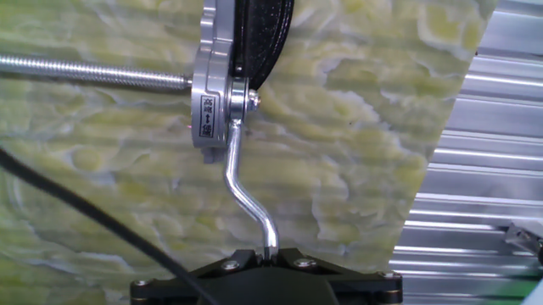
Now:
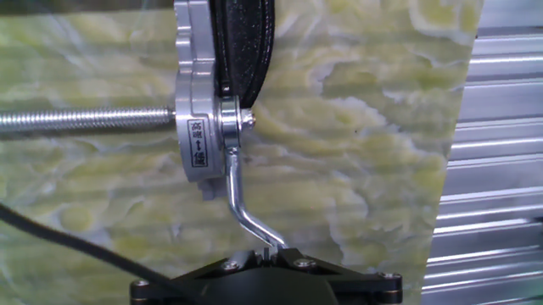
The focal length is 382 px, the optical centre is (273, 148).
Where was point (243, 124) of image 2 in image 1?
[248, 104]
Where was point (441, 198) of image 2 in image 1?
[417, 195]
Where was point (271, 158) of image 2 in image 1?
[270, 135]
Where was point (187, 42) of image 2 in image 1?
[211, 23]
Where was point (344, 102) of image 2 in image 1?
[344, 96]
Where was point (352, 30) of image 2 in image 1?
[362, 32]
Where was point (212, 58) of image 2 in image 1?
[230, 40]
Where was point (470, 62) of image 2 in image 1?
[466, 76]
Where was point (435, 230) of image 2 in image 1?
[406, 222]
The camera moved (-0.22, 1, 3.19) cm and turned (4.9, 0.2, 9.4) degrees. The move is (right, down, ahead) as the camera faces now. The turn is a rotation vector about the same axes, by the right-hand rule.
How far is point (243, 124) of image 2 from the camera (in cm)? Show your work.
Match in image 1: (248, 104)
Lens distortion: small
Corrected for the turn = (248, 104) rotated by (-4.9, -0.2, -9.4) degrees = (243, 141)
Disparity in y = 141 - 124 = 17 px
Pixels from centre = 141 - 148 = -7 px
Depth = (focal length * move down - pixels from centre * move ahead) / disparity = (382 * 1 - (-7) * 3.19) / 17 = (382 - (-22.33)) / 17 = 404.33 / 17 = 23.8 cm
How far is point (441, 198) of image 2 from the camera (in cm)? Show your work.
Match in image 1: (417, 195)
Lens distortion: small
Corrected for the turn = (417, 195) rotated by (-4.9, -0.2, -9.4) degrees = (426, 204)
Disparity in x = 426 - 441 = -15 px
Pixels from centre = 426 - 273 = 153 px
Depth = (focal length * move right - pixels from centre * move ahead) / disparity = (382 * (-0.22) - 153 * 3.19) / (-15) = (-84.04 - 488.07) / (-15) = -572.11 / (-15) = 38.1 cm
